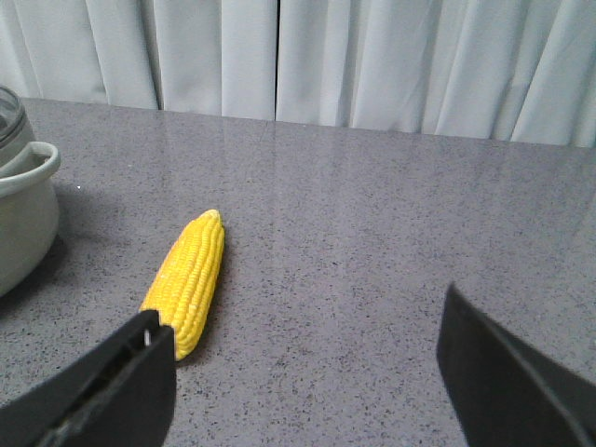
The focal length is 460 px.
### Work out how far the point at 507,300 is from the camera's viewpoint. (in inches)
roughly 17.3 inches

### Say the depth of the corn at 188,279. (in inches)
roughly 14.6 inches

